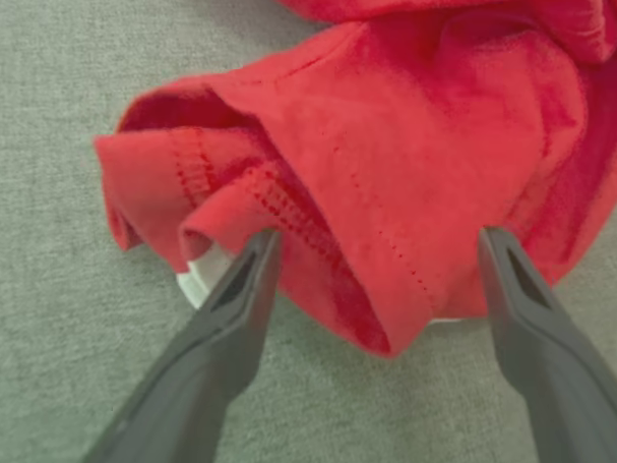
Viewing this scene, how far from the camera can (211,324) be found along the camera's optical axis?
0.086 m

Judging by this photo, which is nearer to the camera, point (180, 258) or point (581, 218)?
point (180, 258)

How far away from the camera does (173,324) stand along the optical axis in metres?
0.129

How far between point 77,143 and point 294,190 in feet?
0.260

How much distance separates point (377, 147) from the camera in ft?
0.401

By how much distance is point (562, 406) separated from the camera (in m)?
0.066

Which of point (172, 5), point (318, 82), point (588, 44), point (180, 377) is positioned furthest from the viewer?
point (172, 5)

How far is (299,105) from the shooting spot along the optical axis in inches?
4.55

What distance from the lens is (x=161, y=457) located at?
2.60 inches

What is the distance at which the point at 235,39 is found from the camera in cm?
19.1

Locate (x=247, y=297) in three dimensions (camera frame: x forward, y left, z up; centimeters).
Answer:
(9.3, 1.1, -1.2)

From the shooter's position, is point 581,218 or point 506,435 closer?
point 506,435

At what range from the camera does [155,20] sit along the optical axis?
0.190 metres

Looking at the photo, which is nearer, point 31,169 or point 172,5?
point 31,169

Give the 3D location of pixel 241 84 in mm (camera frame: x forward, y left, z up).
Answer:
(115, 15, 33)

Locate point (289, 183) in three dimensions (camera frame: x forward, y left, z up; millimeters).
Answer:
(110, 4, 10)

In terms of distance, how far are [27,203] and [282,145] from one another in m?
0.079

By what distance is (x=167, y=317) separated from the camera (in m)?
0.130

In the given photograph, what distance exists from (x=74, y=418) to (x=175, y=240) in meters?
0.045

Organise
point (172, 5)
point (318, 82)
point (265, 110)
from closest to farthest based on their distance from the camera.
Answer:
point (265, 110) → point (318, 82) → point (172, 5)

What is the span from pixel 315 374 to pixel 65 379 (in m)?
0.058

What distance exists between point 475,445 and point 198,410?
0.079 meters

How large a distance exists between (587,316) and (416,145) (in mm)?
77
